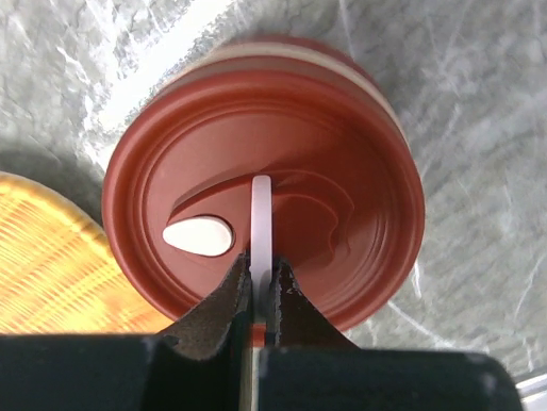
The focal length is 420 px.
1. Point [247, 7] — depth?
approximately 180 millimeters
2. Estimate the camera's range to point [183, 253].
approximately 153 millimeters
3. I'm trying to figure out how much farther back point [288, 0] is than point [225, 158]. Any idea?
approximately 40 millimeters
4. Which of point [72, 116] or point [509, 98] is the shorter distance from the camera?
point [509, 98]
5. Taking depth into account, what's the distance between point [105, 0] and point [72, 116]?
approximately 62 millimeters
